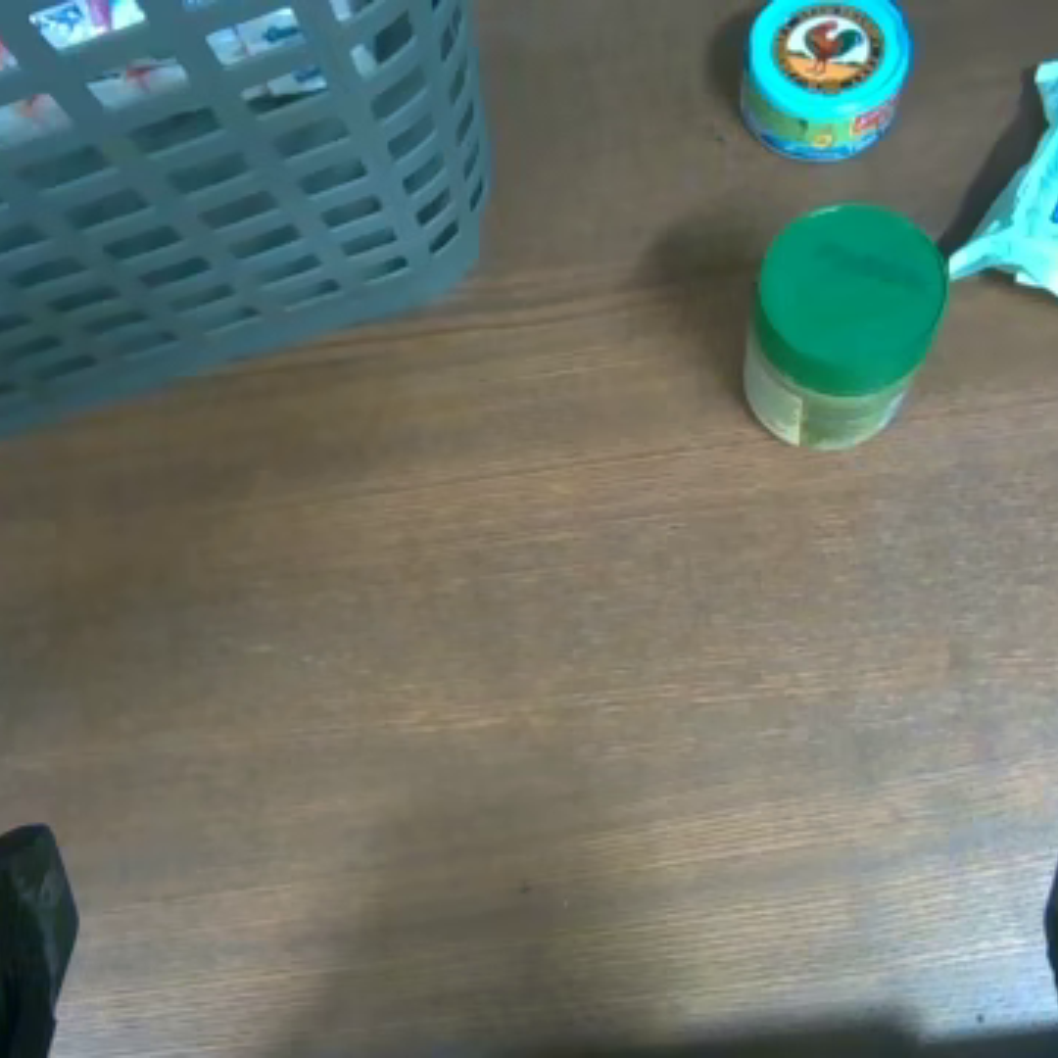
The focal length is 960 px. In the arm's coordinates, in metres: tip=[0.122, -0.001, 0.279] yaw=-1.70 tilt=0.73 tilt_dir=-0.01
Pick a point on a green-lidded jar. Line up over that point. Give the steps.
Green-lidded jar: pixel (850, 289)
Spot straight below the gripper: (647, 835)
Gap right in the image ≈ 0.078 m
Gap up in the image ≈ 0.186 m
Image right, in the arm's axes = (cos(yaw), sin(yaw)) = (cos(-1.70), sin(-1.70)) = (-0.129, -0.992)
Image up, in the arm's axes = (-sin(yaw), cos(yaw)) = (0.992, -0.129)
Move = gap right * image right + gap up * image up = 0.078 * (-0.129, -0.992) + 0.186 * (0.992, -0.129) = (0.174, -0.101) m
Goal = tip + move = (0.122, -0.001) + (0.174, -0.101) = (0.296, -0.102) m
Length of the move = sqrt(0.174^2 + (-0.101)^2) = 0.201 m
Already lined up (within 0.02 m)? 0.201 >= 0.02, so no
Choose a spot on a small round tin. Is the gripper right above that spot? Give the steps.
Small round tin: pixel (830, 48)
Spot straight below the gripper: (647, 835)
Gap right in the image ≈ 0.089 m
Gap up in the image ≈ 0.338 m
Image right, in the arm's axes = (cos(yaw), sin(yaw)) = (cos(-1.70), sin(-1.70)) = (-0.129, -0.992)
Image up, in the arm's axes = (-sin(yaw), cos(yaw)) = (0.992, -0.129)
Move = gap right * image right + gap up * image up = 0.089 * (-0.129, -0.992) + 0.338 * (0.992, -0.129) = (0.324, -0.132) m
Goal = tip + move = (0.122, -0.001) + (0.324, -0.132) = (0.446, -0.133) m
Length of the move = sqrt(0.324^2 + (-0.132)^2) = 0.350 m
Lined up (within 0.02 m)? 0.350 >= 0.02, so no
